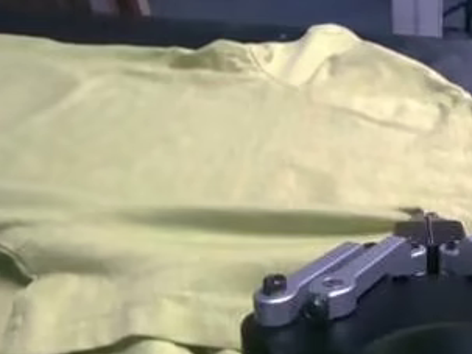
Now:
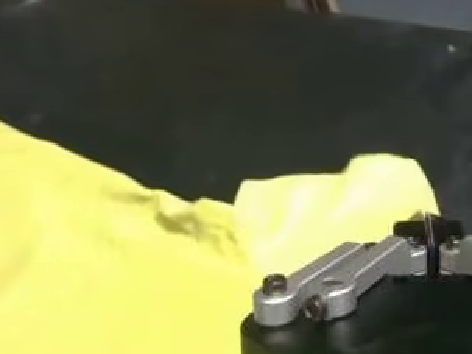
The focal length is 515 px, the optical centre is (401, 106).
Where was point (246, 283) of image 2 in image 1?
[109, 168]
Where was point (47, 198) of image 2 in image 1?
out of view
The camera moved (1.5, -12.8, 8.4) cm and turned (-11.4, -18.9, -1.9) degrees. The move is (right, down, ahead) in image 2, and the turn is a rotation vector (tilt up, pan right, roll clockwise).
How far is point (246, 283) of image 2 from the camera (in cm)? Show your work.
Match in image 1: (109, 168)
Lens distortion: small
Without the rotation = (109, 168) rotated by (11.4, 18.9, 1.9) degrees = (305, 57)
Parallax in y = 57 - 283 = -226 px
Pixels from centre = 57 - 106 = -49 px
Depth = (focal length × move down - pixels from centre × move ahead) / parallax = (515 × (-12.8) - (-49) × 8.4) / (-226) = (-6592 - (-411.6)) / (-226) = -6180.4 / (-226) = 27.3 cm
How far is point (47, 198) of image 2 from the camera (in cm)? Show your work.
Match in image 1: out of view, so can't triangulate
Depth ≈ 34.4 cm
